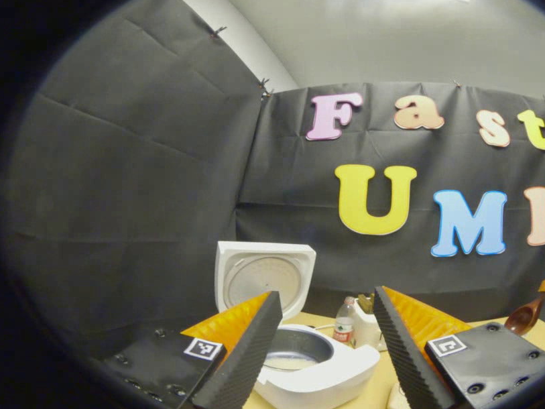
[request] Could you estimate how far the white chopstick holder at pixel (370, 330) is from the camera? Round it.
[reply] 51 cm from the camera.
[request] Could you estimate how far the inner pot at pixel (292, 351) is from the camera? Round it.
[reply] 50 cm from the camera.
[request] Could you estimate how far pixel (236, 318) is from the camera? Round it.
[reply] 11 cm from the camera.
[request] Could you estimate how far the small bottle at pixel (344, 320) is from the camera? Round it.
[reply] 59 cm from the camera.
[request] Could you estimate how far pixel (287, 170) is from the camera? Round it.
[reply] 109 cm from the camera.
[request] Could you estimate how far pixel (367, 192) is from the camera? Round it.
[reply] 86 cm from the camera.
